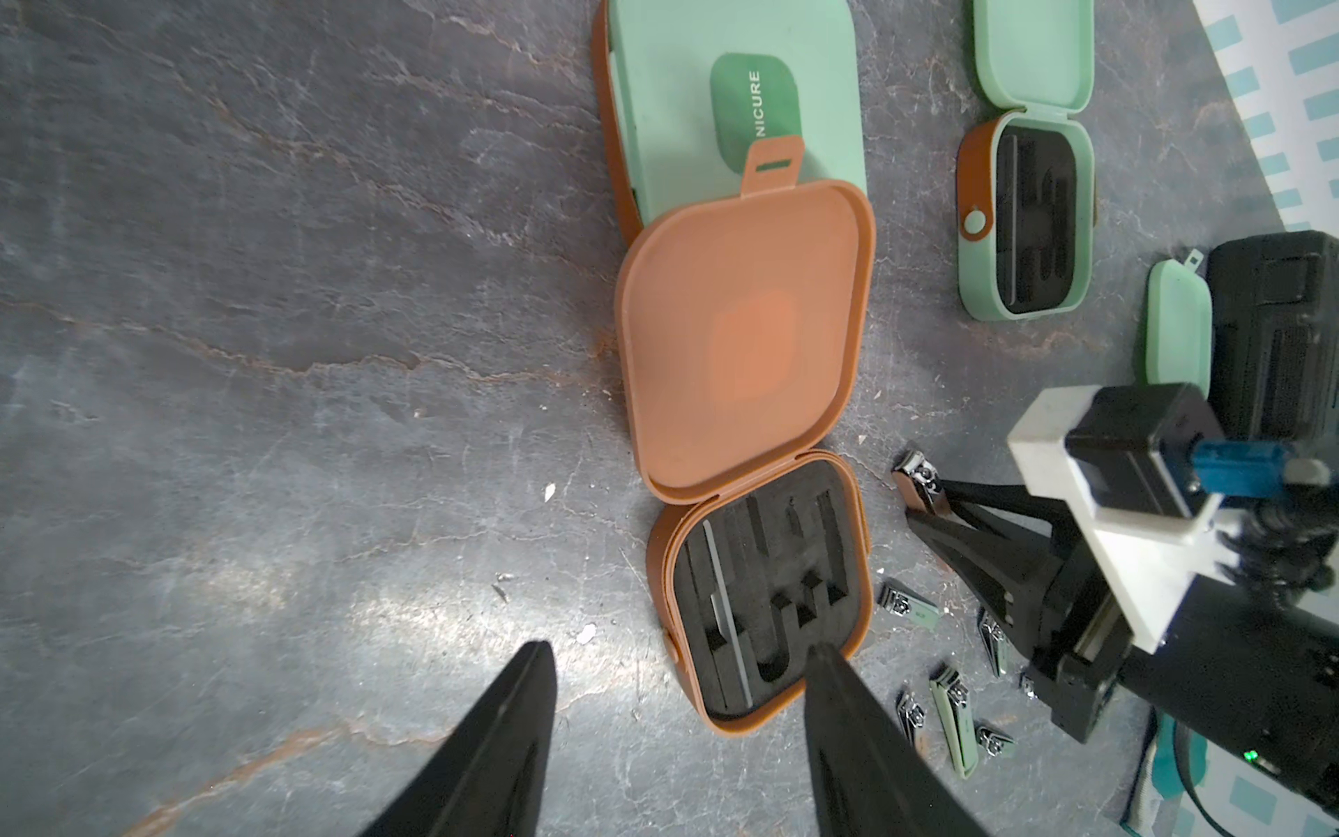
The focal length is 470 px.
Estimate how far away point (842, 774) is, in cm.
7.5
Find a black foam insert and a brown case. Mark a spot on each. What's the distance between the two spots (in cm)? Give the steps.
Black foam insert: pixel (767, 601), depth ≈ 21.8 cm
Brown case: pixel (747, 340), depth ≈ 17.5 cm
Offset across the image ≈ 10.9 cm
Depth offset = 21.8 − 17.5 = 4.3 cm
Straight-line distance = √(offset across the image² + depth offset²) = √(10.9² + 4.3²) = 11.7 cm
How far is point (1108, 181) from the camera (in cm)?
33.9
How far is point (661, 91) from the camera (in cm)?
16.1
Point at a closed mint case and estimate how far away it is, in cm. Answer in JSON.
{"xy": [731, 95], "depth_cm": 17.3}
